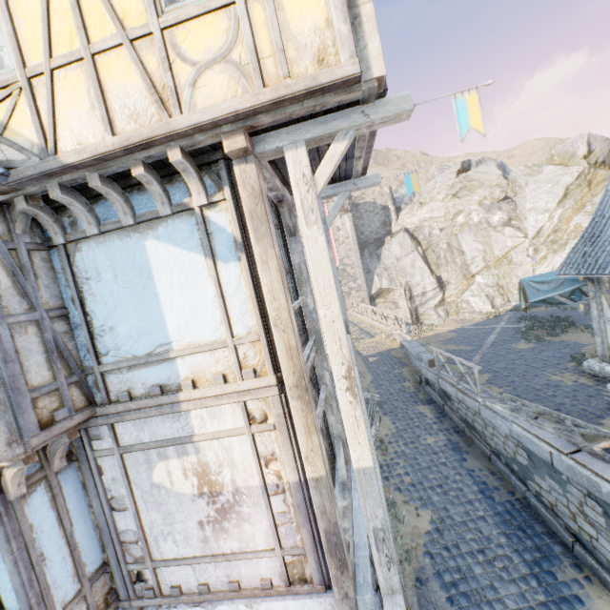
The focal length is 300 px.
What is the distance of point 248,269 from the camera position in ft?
12.5

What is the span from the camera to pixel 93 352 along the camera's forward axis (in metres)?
4.19

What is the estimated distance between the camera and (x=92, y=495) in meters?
4.46

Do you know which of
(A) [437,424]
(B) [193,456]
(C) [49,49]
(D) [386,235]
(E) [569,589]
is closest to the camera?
(C) [49,49]

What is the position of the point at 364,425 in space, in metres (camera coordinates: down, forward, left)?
(1.46, 3.68, -0.72)

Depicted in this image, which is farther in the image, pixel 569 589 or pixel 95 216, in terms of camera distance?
pixel 569 589

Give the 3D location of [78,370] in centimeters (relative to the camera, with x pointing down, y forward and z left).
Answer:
(89, 416, 309)

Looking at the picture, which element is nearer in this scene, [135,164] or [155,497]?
[135,164]

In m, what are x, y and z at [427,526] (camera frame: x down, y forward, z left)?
(6.11, 8.41, -3.38)

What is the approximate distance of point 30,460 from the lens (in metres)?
3.58

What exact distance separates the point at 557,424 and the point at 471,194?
114 ft

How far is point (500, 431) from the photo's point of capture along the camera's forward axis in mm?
9156

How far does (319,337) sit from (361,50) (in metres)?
4.70

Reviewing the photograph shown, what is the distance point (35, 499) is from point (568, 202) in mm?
37315

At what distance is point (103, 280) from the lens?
4094mm

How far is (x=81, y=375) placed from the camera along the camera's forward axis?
4188 millimetres

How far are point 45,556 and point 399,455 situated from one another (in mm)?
10009

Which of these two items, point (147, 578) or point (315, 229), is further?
point (147, 578)

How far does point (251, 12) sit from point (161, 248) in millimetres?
2672

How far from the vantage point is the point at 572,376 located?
10.4 metres

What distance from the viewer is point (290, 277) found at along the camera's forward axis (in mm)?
6207

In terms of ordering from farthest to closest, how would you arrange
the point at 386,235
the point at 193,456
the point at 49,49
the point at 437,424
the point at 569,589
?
the point at 386,235
the point at 437,424
the point at 569,589
the point at 193,456
the point at 49,49

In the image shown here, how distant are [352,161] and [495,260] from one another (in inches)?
1240
